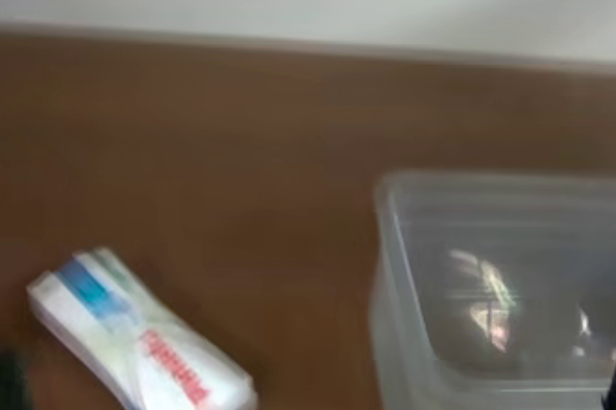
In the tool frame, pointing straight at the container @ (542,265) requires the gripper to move down.
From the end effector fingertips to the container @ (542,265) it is 31cm.
